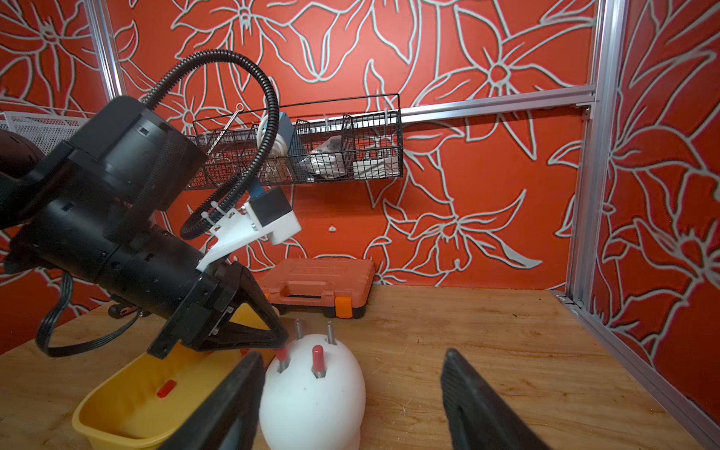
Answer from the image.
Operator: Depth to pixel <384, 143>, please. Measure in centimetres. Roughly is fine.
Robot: 63 cm.
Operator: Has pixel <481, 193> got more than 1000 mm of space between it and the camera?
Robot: no
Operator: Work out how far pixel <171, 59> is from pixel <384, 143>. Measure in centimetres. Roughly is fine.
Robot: About 65 cm.
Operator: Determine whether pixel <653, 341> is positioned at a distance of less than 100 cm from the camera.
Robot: yes
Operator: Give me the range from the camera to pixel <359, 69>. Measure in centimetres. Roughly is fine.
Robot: Somewhere near 62 cm.
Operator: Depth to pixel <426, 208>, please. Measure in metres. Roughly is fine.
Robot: It's roughly 0.68 m from the lens.
